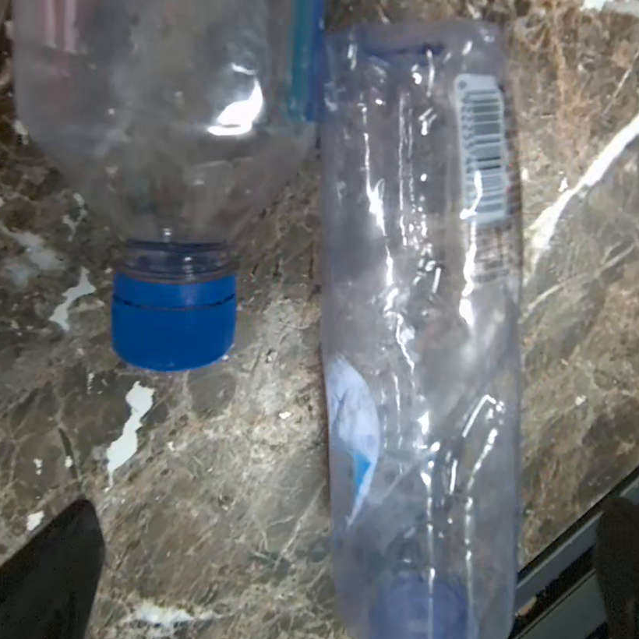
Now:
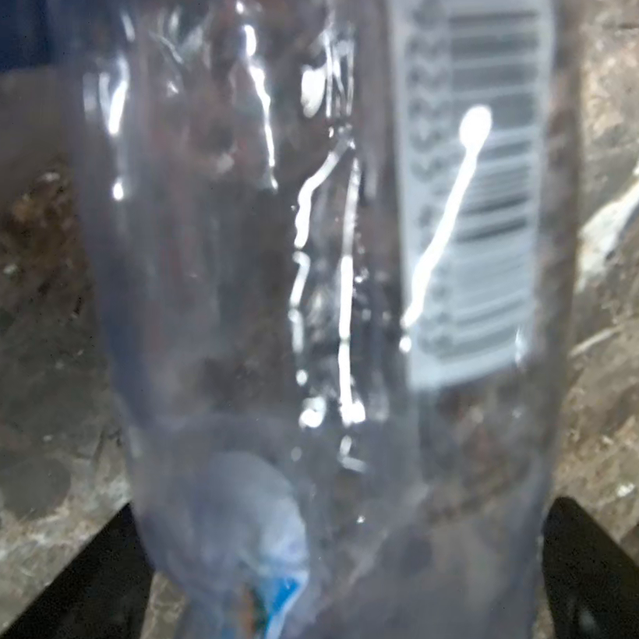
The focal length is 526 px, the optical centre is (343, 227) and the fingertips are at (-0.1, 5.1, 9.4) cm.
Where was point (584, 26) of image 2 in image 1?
[524, 113]
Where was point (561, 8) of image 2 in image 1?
[505, 99]
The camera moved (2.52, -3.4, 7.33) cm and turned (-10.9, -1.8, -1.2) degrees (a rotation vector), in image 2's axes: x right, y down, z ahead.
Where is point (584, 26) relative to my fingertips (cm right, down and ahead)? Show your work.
Same point in image 1: (524, 113)
Lens distortion: small, but non-square pixels can throw off triangulation
Estimated depth ≈ 8.8 cm
Right of the camera ≈ 4.1 cm
Down from the camera ≈ -3.1 cm
Offset = (right, down, depth) - fingertips = (4.1, -3.1, 8.8) - (-0.1, 5.1, 9.4) = (4.2, -8.2, -0.6) cm
If I closed now, would that point be between the fingertips? no
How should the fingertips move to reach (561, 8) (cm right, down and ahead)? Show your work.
Same point in image 1: (505, 99)
Lens distortion: small, but non-square pixels can throw off triangulation
Estimated depth ≈ 8.7 cm
Right of the camera ≈ 3.6 cm
Down from the camera ≈ -3.4 cm
Offset = (right, down, depth) - fingertips = (3.6, -3.4, 8.7) - (-0.1, 5.1, 9.4) = (3.7, -8.5, -0.7) cm
If I closed now, would that point be between the fingertips? no
